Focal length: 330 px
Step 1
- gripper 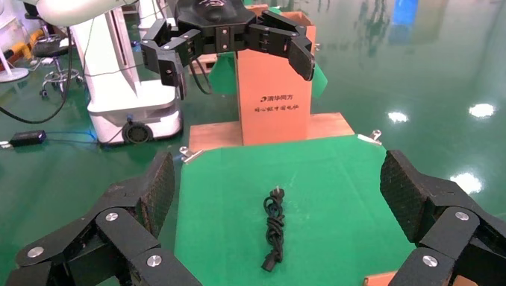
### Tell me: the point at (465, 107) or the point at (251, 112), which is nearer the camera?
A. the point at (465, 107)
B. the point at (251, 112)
B. the point at (251, 112)

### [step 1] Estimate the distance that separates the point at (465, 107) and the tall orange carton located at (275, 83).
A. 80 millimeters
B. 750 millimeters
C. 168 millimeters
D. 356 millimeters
B. 750 millimeters

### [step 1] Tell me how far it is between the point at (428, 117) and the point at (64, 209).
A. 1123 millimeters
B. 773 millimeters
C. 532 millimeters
A. 1123 millimeters

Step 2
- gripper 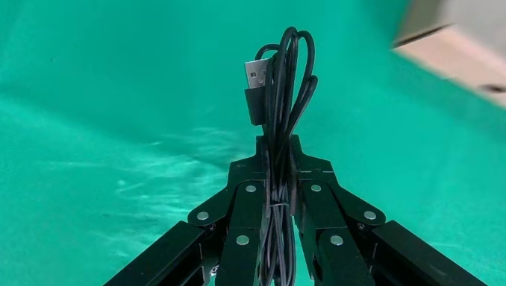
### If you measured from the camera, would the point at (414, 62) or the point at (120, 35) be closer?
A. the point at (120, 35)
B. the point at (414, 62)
A. the point at (120, 35)

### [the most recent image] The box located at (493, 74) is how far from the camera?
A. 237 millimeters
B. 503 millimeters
A. 237 millimeters

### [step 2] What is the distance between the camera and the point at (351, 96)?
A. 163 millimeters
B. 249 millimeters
B. 249 millimeters

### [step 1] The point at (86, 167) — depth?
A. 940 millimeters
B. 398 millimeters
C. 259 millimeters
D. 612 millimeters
A. 940 millimeters

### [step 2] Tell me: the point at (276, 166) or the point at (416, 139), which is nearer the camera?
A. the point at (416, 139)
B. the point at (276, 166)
B. the point at (276, 166)

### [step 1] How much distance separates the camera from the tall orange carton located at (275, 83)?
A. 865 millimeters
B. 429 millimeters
A. 865 millimeters

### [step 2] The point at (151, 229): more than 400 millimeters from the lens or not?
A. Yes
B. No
B. No

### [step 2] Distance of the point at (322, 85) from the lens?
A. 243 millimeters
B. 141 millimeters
A. 243 millimeters

